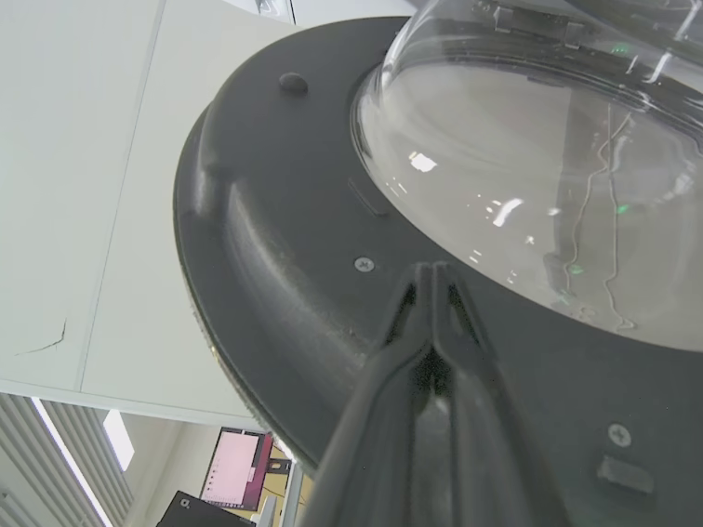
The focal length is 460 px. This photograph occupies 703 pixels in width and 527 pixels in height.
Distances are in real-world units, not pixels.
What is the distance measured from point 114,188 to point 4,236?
26.5cm

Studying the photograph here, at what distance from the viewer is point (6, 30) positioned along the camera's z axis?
4.154 feet

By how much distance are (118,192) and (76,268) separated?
0.200 m

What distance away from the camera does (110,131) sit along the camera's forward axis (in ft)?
4.025

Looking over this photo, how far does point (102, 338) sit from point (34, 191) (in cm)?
39.3

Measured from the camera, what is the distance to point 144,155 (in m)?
1.216

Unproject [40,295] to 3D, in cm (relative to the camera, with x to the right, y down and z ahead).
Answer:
(-71.0, 7.1, 116.9)

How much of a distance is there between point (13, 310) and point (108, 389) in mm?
282

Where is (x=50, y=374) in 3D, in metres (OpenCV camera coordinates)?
(-0.676, 0.250, 1.150)

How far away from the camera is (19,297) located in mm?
1168

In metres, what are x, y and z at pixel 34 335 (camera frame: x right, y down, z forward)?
(-0.715, 0.162, 1.158)

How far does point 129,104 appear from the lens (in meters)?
1.238

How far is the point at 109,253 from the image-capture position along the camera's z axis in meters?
1.183

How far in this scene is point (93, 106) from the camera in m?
1.235

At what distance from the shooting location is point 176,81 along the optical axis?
48.88 inches

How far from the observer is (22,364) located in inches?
45.28

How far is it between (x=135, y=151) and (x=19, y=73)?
1.166 feet
